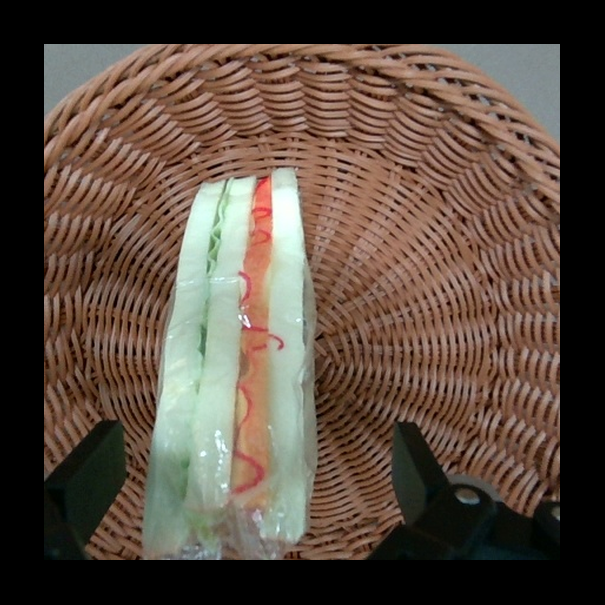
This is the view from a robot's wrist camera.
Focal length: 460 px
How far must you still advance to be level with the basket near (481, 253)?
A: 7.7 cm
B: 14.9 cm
A
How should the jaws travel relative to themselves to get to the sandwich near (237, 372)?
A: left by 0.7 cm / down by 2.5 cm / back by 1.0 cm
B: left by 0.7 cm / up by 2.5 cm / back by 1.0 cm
B
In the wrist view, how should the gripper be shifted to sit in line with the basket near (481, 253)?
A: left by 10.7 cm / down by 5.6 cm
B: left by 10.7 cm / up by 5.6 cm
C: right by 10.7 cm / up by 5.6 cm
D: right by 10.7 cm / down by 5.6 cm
C
